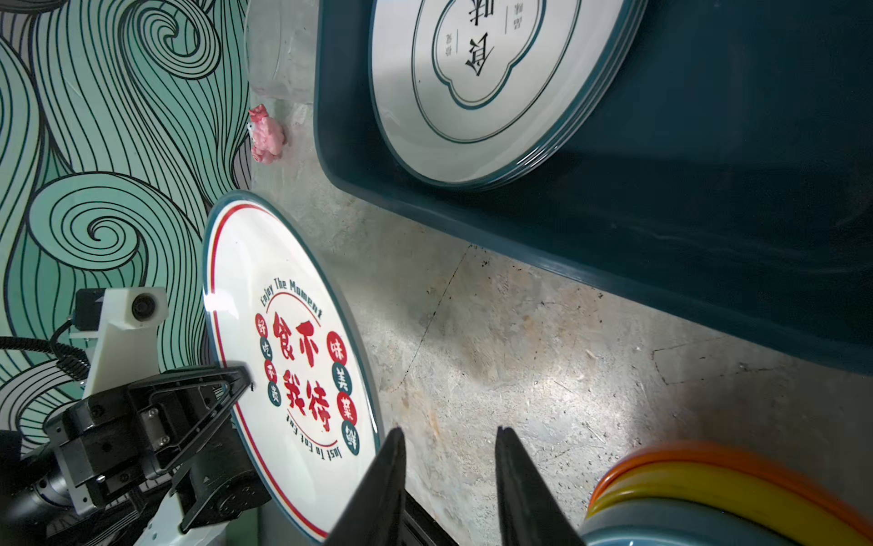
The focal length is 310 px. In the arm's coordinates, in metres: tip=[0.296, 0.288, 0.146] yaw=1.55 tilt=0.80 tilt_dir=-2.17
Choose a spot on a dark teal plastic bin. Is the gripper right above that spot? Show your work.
Dark teal plastic bin: at (698, 205)
Spot straight below the gripper: (584, 339)
Gap right in the image: about 0.055 m
Gap up in the image: about 0.075 m
Image right, in the arm's axes = (cos(yaw), sin(yaw)) = (cos(1.55), sin(1.55)) = (0.021, 1.000)
Image up, in the arm's axes = (-sin(yaw), cos(yaw)) = (-1.000, 0.021)
Move = gap right * image right + gap up * image up = 0.055 * (0.021, 1.000) + 0.075 * (-1.000, 0.021) = (-0.074, 0.057) m
Target = tip + move = (0.296, 0.288) + (-0.074, 0.057) = (0.222, 0.345) m
Length of the move = sqrt((-0.074)^2 + 0.057^2) = 0.093 m
Lined up (within 0.02 m)? 0.093 >= 0.02, so no
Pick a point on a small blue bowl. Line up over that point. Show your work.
Small blue bowl: at (644, 522)
Spot straight below the gripper: (584, 339)
Gap right in the image: about 0.046 m
Gap up in the image: about -0.034 m
Image right, in the arm's axes = (cos(yaw), sin(yaw)) = (cos(1.55), sin(1.55)) = (0.021, 1.000)
Image up, in the arm's axes = (-sin(yaw), cos(yaw)) = (-1.000, 0.021)
Move = gap right * image right + gap up * image up = 0.046 * (0.021, 1.000) + (-0.034) * (-1.000, 0.021) = (0.035, 0.045) m
Target = tip + move = (0.296, 0.288) + (0.035, 0.045) = (0.331, 0.333) m
Length of the move = sqrt(0.035^2 + 0.045^2) = 0.057 m
Lined up before moving (within 0.02 m)? 0.057 >= 0.02, so no
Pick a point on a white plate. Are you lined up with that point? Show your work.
White plate: at (489, 74)
Spot straight below the gripper: (584, 339)
Gap right in the image: about -0.050 m
Gap up in the image: about 0.159 m
Image right, in the arm's axes = (cos(yaw), sin(yaw)) = (cos(1.55), sin(1.55)) = (0.021, 1.000)
Image up, in the arm's axes = (-sin(yaw), cos(yaw)) = (-1.000, 0.021)
Move = gap right * image right + gap up * image up = -0.050 * (0.021, 1.000) + 0.159 * (-1.000, 0.021) = (-0.160, -0.047) m
Target = tip + move = (0.296, 0.288) + (-0.160, -0.047) = (0.136, 0.241) m
Length of the move = sqrt((-0.160)^2 + (-0.047)^2) = 0.167 m
Lined up (within 0.02 m)? 0.167 >= 0.02, so no
